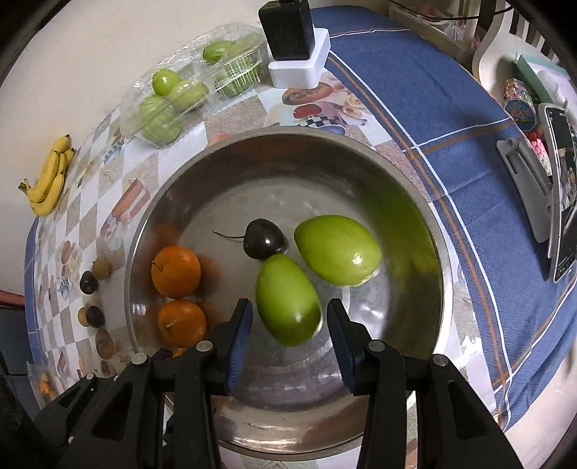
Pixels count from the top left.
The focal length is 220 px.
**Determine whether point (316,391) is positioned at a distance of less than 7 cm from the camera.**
No

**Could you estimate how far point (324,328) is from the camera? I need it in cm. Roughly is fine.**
14 cm

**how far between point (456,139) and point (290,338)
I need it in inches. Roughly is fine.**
9 in

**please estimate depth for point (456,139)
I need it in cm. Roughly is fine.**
14 cm

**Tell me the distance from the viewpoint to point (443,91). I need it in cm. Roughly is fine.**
15 cm

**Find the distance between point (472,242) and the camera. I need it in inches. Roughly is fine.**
5 in

